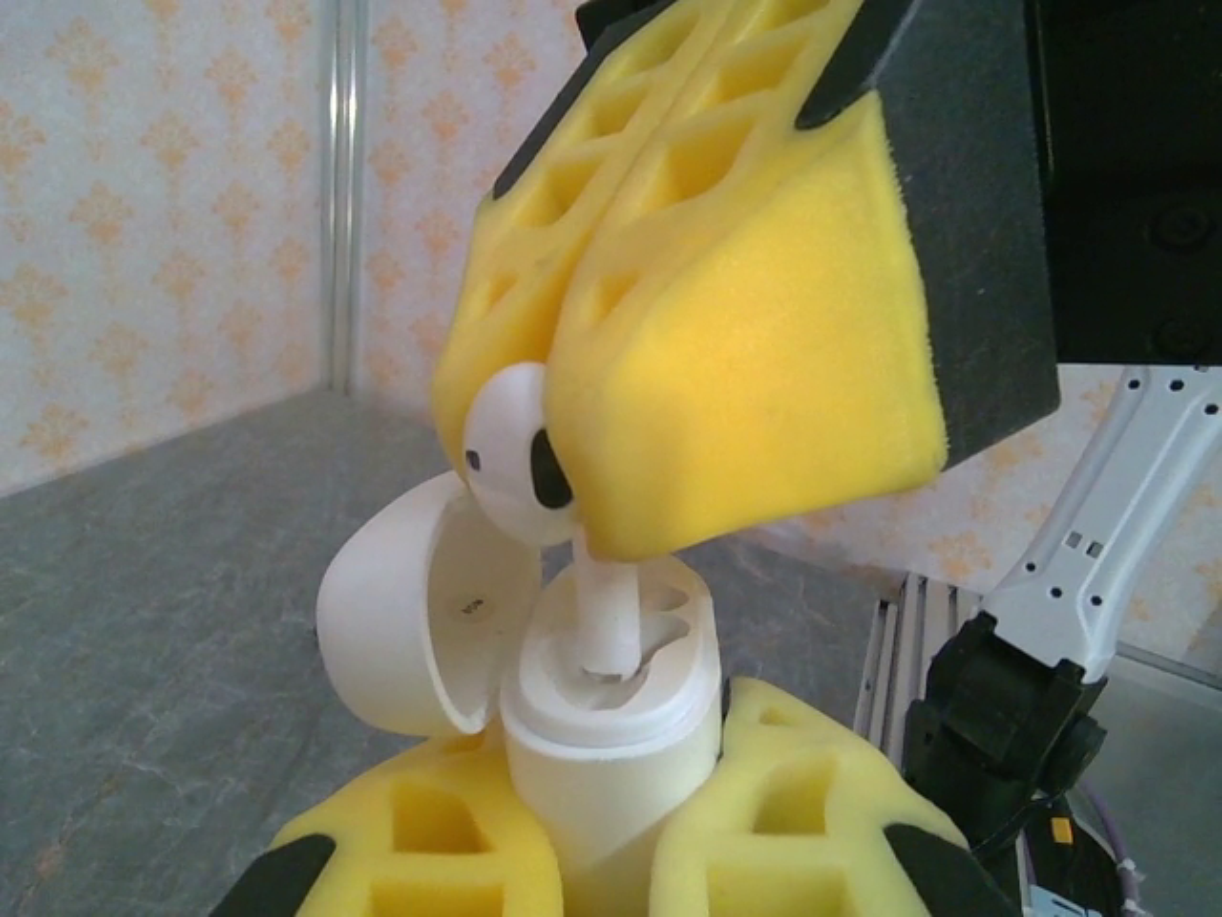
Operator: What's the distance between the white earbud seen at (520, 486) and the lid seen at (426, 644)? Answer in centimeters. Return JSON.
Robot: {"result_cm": 1.5}
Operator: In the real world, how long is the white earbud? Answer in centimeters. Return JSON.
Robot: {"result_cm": 1.5}
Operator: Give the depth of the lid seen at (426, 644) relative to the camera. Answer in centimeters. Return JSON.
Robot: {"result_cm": 6.3}
